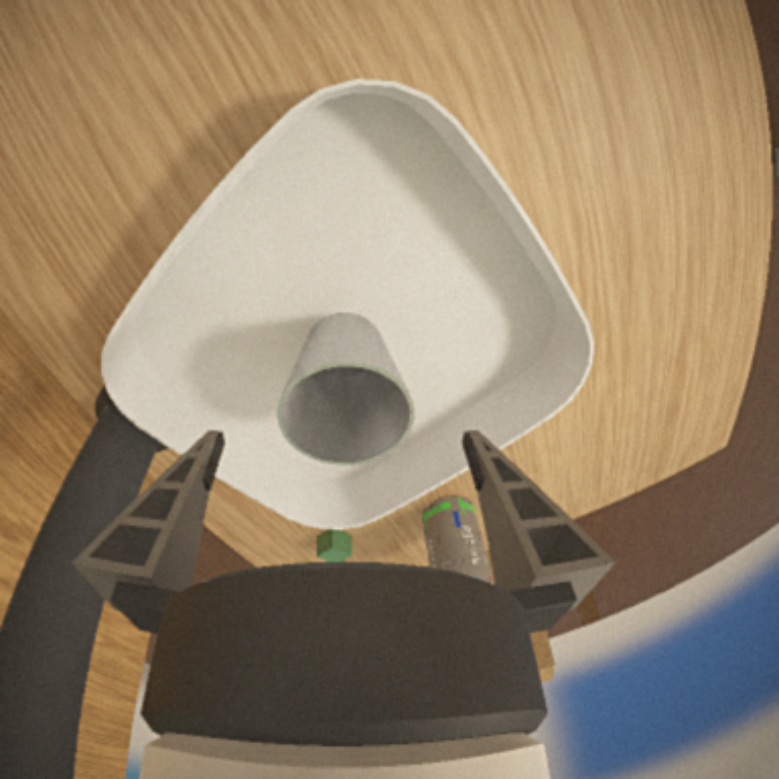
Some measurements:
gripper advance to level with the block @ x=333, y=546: 0.175 m
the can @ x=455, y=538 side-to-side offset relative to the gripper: right by 0.119 m
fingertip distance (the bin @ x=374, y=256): 0.189 m
